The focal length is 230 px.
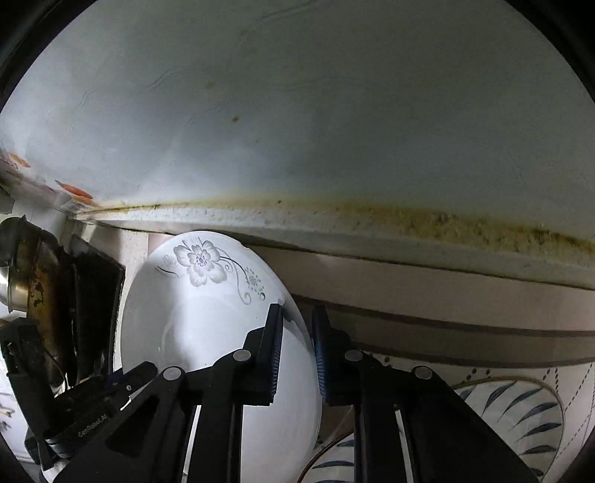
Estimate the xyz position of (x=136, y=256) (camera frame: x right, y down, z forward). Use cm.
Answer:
(-22.2, 0.9, 26.5)

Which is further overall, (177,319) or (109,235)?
(109,235)

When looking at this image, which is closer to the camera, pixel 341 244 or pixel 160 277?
pixel 341 244

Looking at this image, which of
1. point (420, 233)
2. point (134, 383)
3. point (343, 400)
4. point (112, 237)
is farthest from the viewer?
point (112, 237)

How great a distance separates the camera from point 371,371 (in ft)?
0.21

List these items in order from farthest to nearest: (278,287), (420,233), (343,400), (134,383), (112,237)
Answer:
(112,237), (134,383), (278,287), (420,233), (343,400)

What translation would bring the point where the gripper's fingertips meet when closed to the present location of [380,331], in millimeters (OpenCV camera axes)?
(51, 14, 1)

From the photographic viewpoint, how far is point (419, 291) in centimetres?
12.6

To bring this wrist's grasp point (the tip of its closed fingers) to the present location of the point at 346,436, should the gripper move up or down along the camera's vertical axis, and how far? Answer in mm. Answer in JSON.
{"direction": "down", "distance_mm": 85}

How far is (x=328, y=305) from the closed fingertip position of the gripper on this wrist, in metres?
0.03

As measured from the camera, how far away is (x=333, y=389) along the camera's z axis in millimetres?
60

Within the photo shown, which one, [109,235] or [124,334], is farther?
[109,235]

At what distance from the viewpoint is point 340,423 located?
117 millimetres

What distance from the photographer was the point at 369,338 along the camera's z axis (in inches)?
5.22

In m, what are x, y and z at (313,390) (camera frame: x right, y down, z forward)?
(0.008, 0.069, 0.099)

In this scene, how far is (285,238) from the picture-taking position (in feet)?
0.47

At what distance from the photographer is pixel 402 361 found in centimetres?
11.9

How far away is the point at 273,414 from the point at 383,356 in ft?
0.25

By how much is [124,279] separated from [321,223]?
1.028 feet

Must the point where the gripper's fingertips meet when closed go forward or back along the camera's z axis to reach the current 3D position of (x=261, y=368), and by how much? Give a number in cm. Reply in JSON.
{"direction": "back", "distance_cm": 5.9}

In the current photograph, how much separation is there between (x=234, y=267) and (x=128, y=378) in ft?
0.51

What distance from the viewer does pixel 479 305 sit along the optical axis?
0.11 meters

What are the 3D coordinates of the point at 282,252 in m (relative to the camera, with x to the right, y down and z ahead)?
(-0.011, 0.002, 0.170)

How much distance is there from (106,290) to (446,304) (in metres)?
0.43

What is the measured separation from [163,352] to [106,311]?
20.6 cm

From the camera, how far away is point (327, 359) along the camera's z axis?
7.2 centimetres

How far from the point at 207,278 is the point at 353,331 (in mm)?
109
